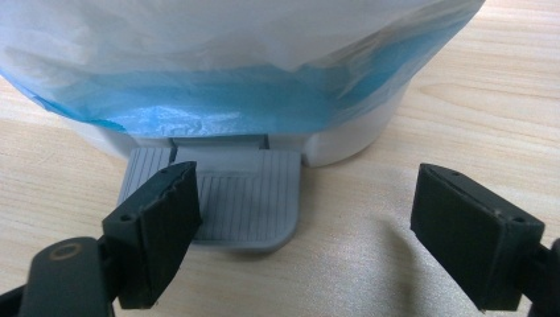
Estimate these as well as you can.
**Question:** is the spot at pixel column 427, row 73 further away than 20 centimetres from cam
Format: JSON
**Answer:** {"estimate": false}

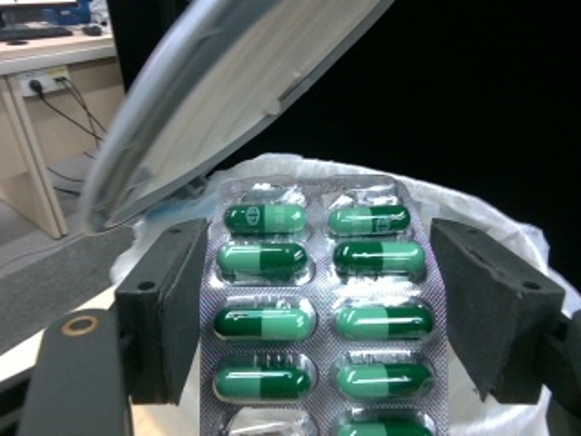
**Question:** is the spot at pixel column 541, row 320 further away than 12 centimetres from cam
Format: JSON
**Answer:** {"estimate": false}

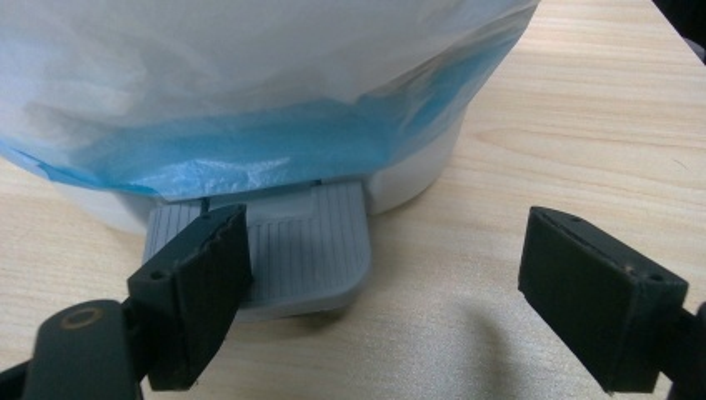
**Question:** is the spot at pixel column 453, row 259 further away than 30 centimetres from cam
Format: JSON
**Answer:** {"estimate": false}

